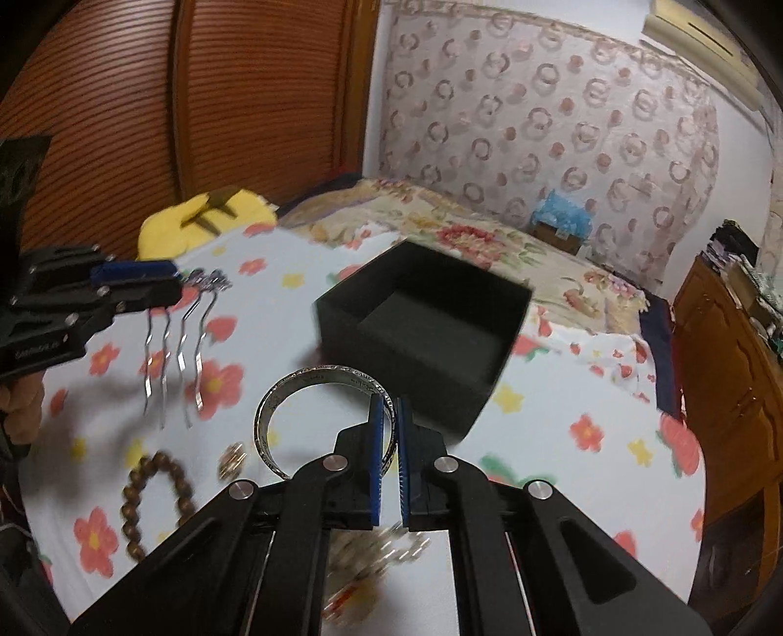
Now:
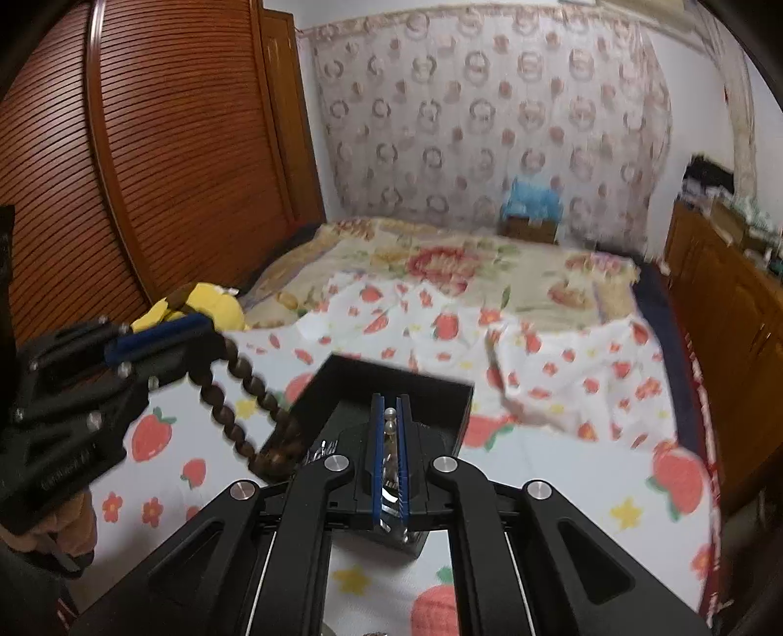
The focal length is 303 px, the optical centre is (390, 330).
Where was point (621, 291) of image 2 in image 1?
[629, 315]
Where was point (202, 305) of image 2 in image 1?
[242, 208]
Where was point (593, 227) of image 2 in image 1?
[614, 256]
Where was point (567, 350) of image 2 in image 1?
[574, 343]
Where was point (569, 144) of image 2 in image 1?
[613, 173]
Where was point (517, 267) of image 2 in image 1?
[539, 264]
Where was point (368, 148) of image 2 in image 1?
[421, 123]
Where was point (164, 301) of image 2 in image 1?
[204, 196]
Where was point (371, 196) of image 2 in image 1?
[411, 169]
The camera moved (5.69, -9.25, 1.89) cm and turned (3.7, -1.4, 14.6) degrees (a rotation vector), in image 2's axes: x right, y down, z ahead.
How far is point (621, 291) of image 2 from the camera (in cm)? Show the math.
In image 1: (629, 315)
Lens distortion: too large to triangulate
Depth ~ 82.2 cm
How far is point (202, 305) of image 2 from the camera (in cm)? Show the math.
In image 1: (242, 208)
Lens distortion: too large to triangulate
Depth ~ 62.0 cm
